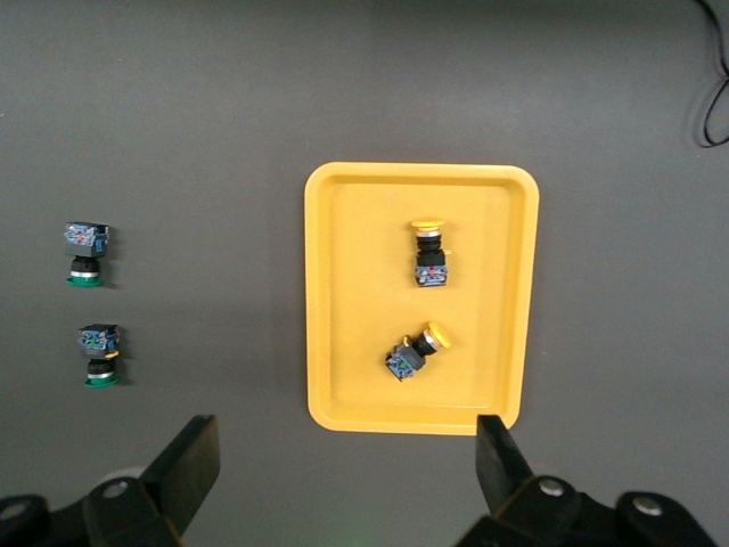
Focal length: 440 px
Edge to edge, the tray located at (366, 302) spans 0.26 meters.
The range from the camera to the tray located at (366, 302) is 0.55 meters.
